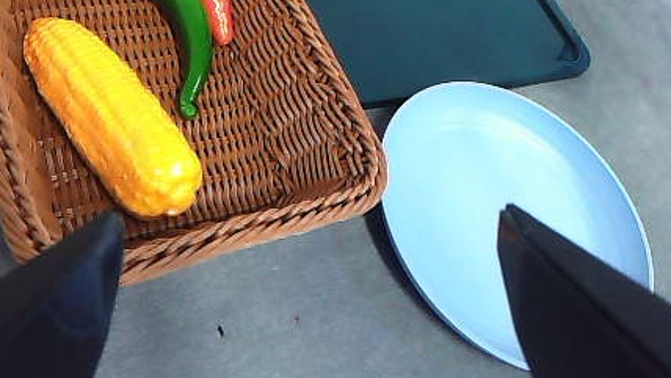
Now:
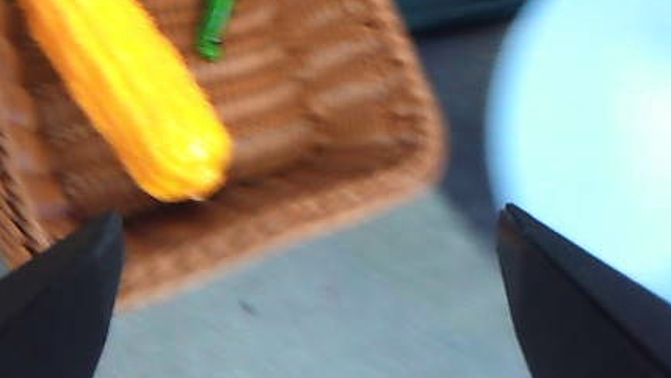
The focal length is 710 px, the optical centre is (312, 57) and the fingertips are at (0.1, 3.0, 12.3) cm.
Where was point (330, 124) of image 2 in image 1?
[292, 168]
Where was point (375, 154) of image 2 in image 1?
[329, 185]
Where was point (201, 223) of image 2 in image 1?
[180, 234]
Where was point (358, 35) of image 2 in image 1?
[312, 91]
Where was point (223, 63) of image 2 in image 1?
[201, 123]
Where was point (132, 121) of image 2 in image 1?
[121, 148]
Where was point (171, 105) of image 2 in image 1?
[155, 136]
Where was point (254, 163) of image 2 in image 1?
[228, 206]
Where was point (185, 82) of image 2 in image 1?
[167, 121]
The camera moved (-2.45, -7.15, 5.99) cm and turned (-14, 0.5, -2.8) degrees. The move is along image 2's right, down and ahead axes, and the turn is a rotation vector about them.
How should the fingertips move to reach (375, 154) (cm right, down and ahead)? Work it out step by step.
Same point in image 1: (329, 185)
Lens distortion: small
Corrected for the turn = (329, 185) rotated by (14, -0.5, 2.8) degrees = (321, 11)
Shift in y = 11 - 154 = -143 px
Pixels from centre = 11 - 57 = -46 px
Depth = (focal length * move down - pixels from centre * move ahead) / shift = (710 * (-7.15) - (-46) * 5.99) / (-143) = (-5076.5 - (-275.54)) / (-143) = -4800.96 / (-143) = 33.6 cm
Right of the camera = (x - centre x) * depth / focal length = (375 - 312) * 33.6 / 710 = 3.0 cm
Down from the camera = (y - centre y) * depth / focal length = (154 - 57) * 33.6 / 710 = 4.6 cm
Offset = (right, down, depth) - fingertips = (3.0, 4.6, 33.6) - (0.1, 3.0, 12.3) = (2.9, 1.6, 21.3) cm
Would the fingertips close on that exact spot? no
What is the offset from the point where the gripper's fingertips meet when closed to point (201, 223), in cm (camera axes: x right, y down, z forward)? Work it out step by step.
Same point in image 1: (180, 234)
Lens distortion: small
Corrected for the turn = (180, 234) rotated by (14, -0.5, 2.8) degrees = (173, 51)
Shift in y = 51 - 223 = -172 px
Pixels from centre = 51 - 57 = -6 px
Depth = (focal length * move down - pixels from centre * move ahead) / shift = (710 * (-7.15) - (-6) * 5.99) / (-172) = (-5076.5 - (-35.94)) / (-172) = -5040.56 / (-172) = 29.3 cm
Right of the camera = (x - centre x) * depth / focal length = (201 - 312) * 29.3 / 710 = -4.6 cm
Down from the camera = (y - centre y) * depth / focal length = (223 - 57) * 29.3 / 710 = 6.9 cm
Offset = (right, down, depth) - fingertips = (-4.6, 6.9, 29.3) - (0.1, 3.0, 12.3) = (-4.7, 3.9, 17.0) cm
Would the fingertips close on that exact spot? no
